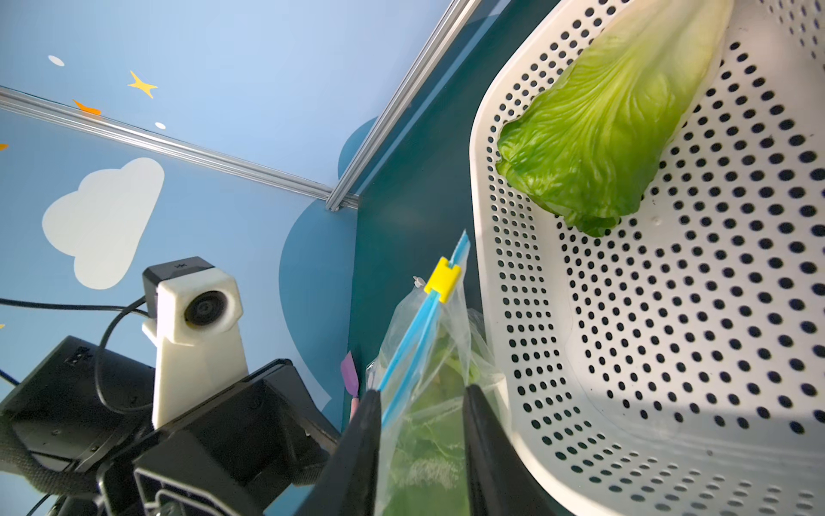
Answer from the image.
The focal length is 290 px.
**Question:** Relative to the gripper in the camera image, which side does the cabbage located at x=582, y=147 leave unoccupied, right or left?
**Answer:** Left

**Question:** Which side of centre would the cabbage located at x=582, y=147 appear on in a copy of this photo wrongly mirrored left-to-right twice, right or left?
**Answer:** Right

